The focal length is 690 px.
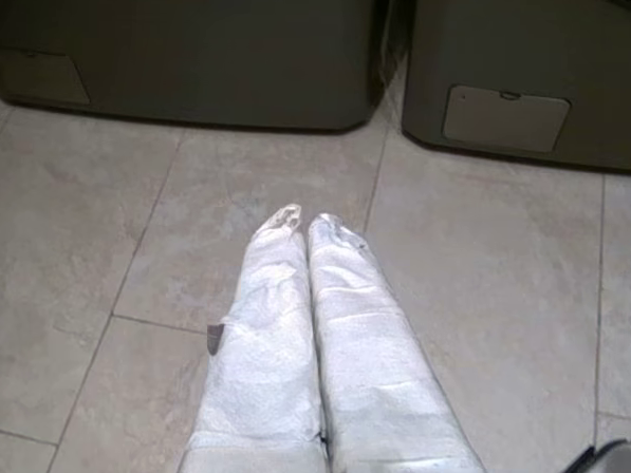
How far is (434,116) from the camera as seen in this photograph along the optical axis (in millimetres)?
1082

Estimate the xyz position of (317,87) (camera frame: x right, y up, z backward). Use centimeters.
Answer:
(0.0, 22.9, -108.0)

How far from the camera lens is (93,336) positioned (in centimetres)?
98.8

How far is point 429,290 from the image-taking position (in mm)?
1015

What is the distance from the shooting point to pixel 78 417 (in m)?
0.920

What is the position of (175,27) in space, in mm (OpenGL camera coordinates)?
(-206, 305, -1010)

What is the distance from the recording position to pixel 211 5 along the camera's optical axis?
3.185ft

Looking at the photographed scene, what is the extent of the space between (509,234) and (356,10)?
397 millimetres

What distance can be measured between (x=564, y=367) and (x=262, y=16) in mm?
633

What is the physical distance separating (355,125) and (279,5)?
0.280 metres

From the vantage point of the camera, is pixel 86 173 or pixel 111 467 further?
pixel 86 173

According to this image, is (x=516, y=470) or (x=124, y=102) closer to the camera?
(x=516, y=470)

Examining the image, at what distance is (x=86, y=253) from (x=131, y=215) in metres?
0.097

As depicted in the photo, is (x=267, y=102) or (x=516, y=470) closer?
(x=516, y=470)

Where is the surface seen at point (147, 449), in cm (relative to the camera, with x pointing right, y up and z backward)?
(-22.8, -28.8, -89.4)

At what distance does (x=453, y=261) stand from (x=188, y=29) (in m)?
0.517

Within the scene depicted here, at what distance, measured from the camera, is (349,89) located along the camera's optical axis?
1.089 m

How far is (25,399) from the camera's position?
36.83 inches

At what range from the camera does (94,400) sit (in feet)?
3.062

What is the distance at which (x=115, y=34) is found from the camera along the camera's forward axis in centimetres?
103.1

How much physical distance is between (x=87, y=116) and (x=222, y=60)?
330 millimetres
